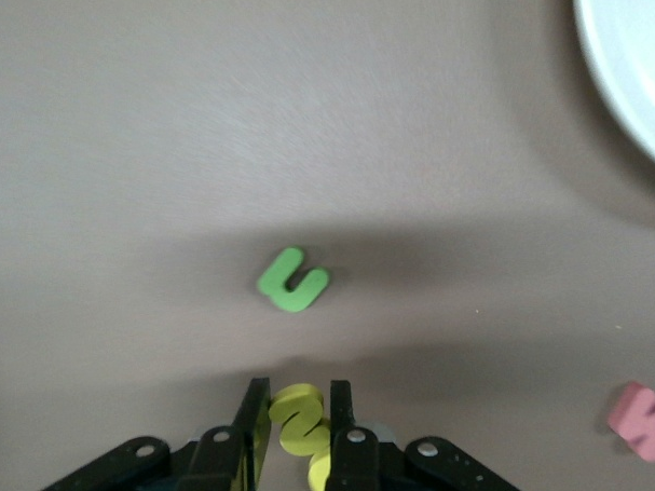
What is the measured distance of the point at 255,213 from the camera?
0.597 ft

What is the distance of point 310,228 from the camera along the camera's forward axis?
18.3 cm

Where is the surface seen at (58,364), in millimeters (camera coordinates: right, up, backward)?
(-123, -55, -190)

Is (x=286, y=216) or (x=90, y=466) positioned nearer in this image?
(x=90, y=466)

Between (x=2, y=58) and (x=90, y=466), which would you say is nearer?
(x=90, y=466)

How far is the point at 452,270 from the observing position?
0.607ft

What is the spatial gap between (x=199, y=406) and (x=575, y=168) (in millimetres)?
199

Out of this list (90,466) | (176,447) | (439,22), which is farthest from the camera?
(176,447)

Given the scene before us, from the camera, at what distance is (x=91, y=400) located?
19.2 cm

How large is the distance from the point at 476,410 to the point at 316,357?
78 millimetres

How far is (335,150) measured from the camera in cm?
17.9

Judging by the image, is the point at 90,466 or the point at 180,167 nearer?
the point at 90,466

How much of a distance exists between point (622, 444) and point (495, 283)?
9.9 cm

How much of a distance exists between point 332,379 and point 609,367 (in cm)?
12.7

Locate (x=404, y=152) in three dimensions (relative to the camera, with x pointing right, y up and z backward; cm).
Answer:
(3.3, 4.0, -17.9)

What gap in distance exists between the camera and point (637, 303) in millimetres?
187

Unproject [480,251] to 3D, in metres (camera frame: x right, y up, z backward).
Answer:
(0.067, -0.003, -0.184)

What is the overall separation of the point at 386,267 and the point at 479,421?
0.280 feet

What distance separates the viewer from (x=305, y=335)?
18.8cm

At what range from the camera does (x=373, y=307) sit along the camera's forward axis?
7.36 inches

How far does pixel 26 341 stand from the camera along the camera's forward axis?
0.188m

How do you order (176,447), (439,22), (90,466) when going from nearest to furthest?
(90,466) → (439,22) → (176,447)

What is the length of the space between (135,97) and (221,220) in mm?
63
